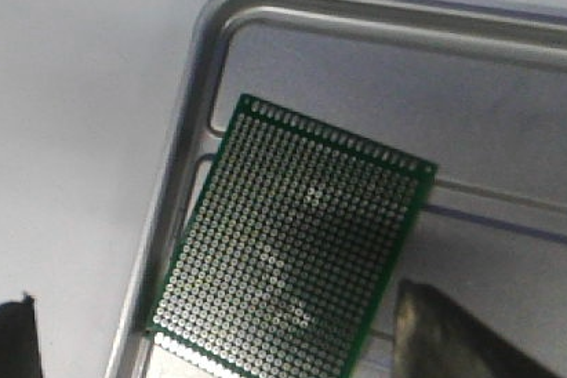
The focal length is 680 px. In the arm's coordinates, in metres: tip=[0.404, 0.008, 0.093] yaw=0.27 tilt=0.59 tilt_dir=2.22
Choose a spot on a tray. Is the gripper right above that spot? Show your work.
Tray: pixel (527, 104)
Going straight down, the gripper lands at: (288, 317)
Error right in the picture ~ 0.068 m
Error up in the picture ~ 0.056 m
Picture right, in the arm's axes = (cos(yaw), sin(yaw)) = (cos(0.27), sin(0.27)) = (0.964, 0.267)
Picture up, in the arm's axes = (-sin(yaw), cos(yaw)) = (-0.267, 0.964)
Move = error right * picture right + error up * picture up = 0.068 * (0.964, 0.267) + 0.056 * (-0.267, 0.964) = (0.051, 0.072) m
Target = tip + move = (0.404, 0.008) + (0.051, 0.072) = (0.455, 0.080) m
Distance to move = sqrt(0.051**2 + 0.072**2) = 0.088 m
Lined up (within 0.02 m)? 0.088 >= 0.02, so no
